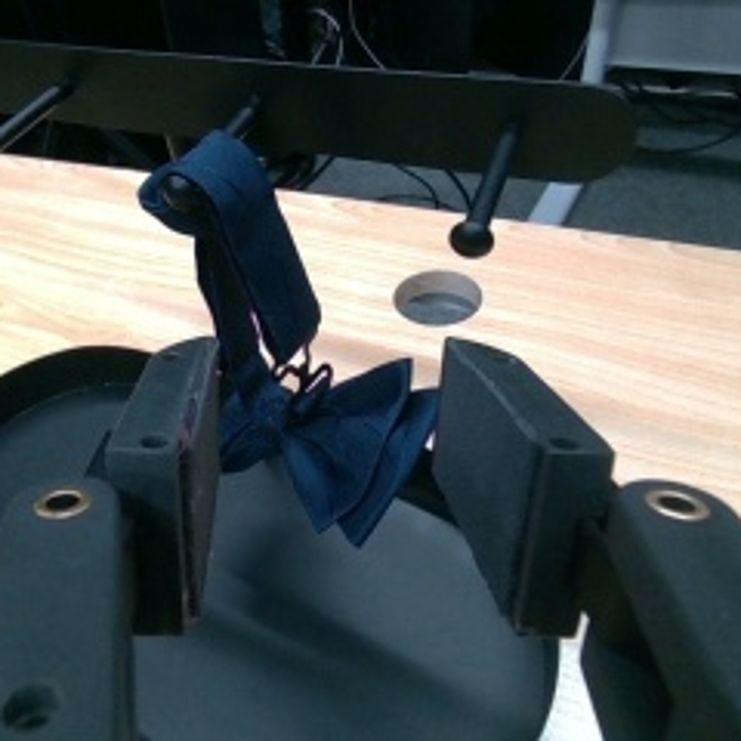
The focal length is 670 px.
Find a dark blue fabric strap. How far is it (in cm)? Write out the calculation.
Pixel: (350, 427)
Endpoints: (143, 189), (387, 504)
Apparent size = √((387 − 143)² + (504 − 189)²) = 398 px
Real size ≈ 10.5 cm
Distance = focal length × real size ÷ apparent size = 670 × 10.5 ÷ 398 = 17.7 cm
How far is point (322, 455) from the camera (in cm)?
20.2
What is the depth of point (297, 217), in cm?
46.8
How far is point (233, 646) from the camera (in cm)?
26.0
